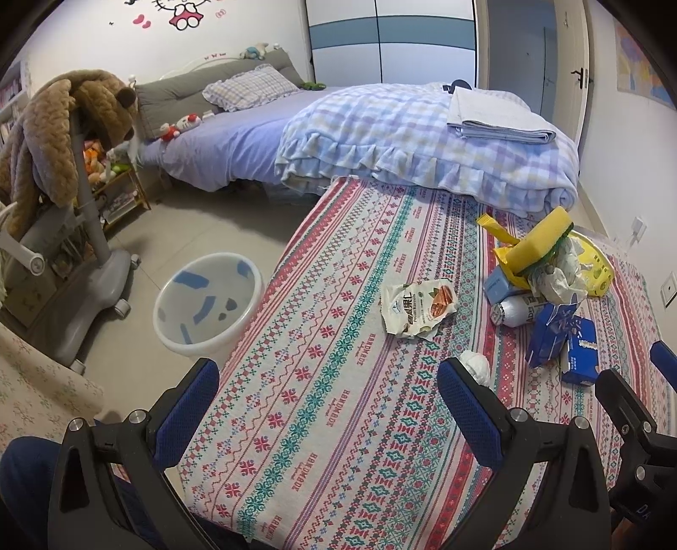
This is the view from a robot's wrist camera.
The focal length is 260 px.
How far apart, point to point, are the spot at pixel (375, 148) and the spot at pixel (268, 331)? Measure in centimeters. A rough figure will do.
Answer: The real-world distance between the spot at pixel (375, 148) and the spot at pixel (268, 331) is approximately 41 centimeters.
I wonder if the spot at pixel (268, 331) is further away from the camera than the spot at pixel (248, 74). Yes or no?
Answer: no
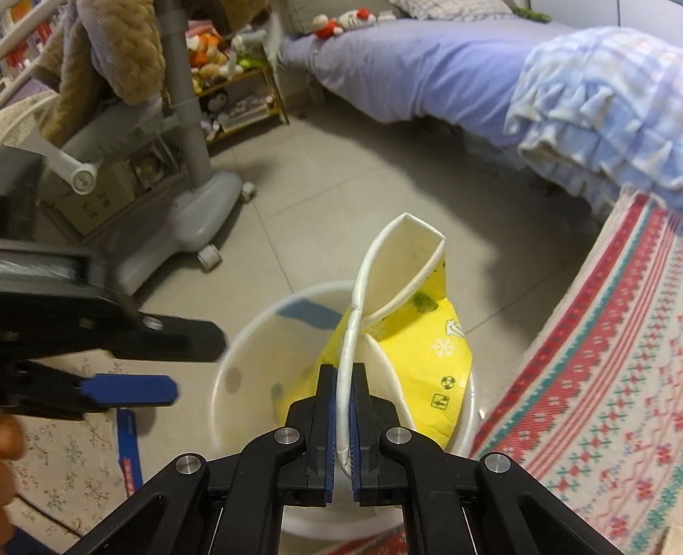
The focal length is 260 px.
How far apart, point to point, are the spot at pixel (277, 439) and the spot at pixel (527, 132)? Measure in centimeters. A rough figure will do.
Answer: The real-world distance between the spot at pixel (277, 439) and the spot at pixel (527, 132) is approximately 45 centimeters.
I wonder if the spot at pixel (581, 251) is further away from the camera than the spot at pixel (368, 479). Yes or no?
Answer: yes
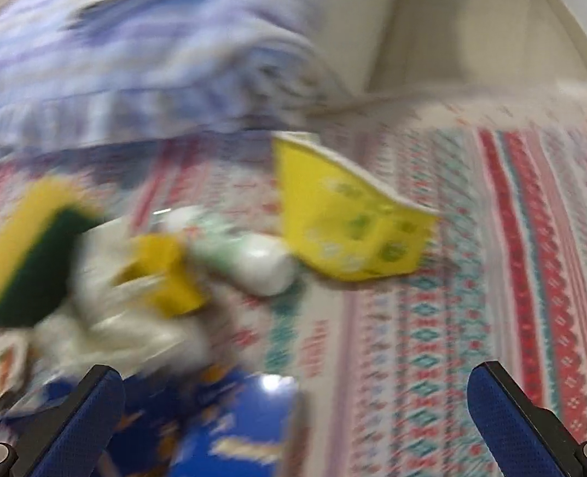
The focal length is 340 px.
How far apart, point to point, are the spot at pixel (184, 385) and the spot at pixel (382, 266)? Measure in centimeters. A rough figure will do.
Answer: The real-world distance between the spot at pixel (184, 385) and the spot at pixel (382, 266) is approximately 14 centimeters.
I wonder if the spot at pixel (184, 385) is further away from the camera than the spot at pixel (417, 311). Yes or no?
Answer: no
